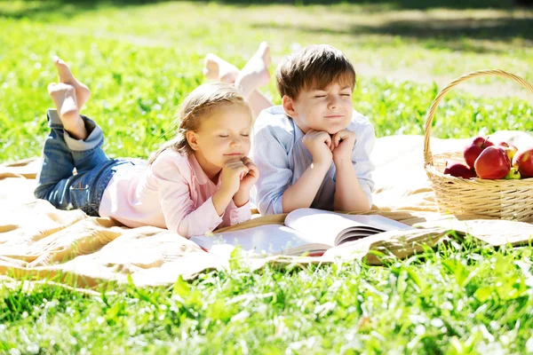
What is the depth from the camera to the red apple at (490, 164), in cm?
373.8
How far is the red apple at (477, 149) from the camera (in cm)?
395.3
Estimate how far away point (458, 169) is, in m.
3.949
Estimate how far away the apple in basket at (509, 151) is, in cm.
399.4
